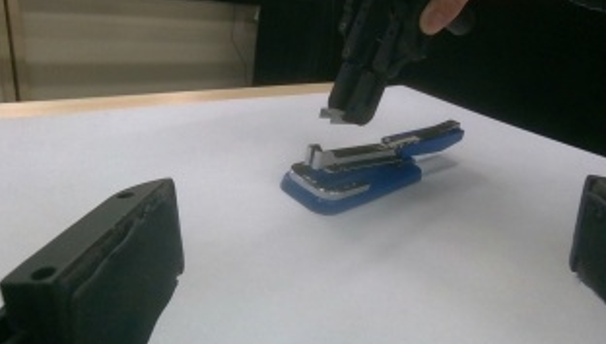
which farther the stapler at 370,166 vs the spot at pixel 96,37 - The spot at pixel 96,37.
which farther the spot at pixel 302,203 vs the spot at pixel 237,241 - The spot at pixel 302,203.
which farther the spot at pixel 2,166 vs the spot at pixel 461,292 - The spot at pixel 2,166.
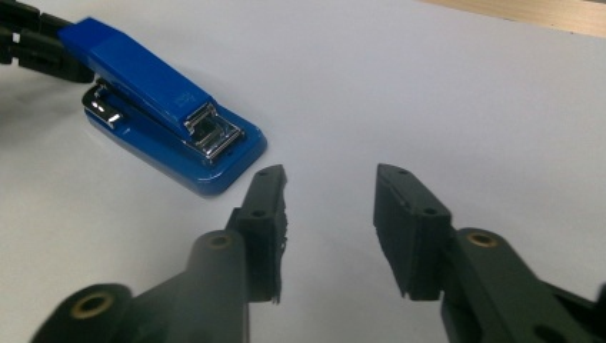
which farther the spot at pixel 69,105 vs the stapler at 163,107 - The spot at pixel 69,105.
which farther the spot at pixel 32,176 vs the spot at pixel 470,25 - The spot at pixel 470,25.
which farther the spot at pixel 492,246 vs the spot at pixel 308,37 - The spot at pixel 308,37.
